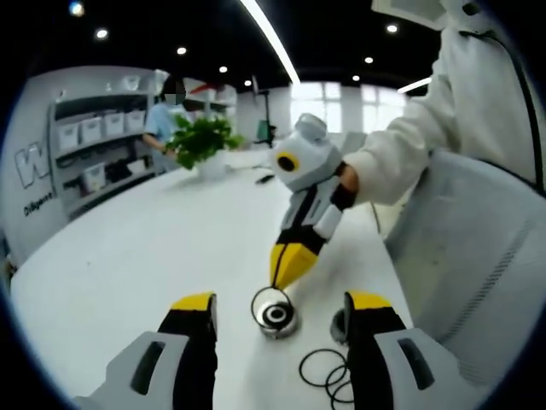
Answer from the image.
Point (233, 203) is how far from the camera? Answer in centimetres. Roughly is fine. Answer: 49 centimetres
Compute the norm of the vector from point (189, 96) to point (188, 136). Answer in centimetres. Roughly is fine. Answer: 271 centimetres
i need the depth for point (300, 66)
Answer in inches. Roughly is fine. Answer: 136 inches
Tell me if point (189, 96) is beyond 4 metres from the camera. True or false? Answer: false
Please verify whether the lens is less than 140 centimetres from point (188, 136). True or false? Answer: true
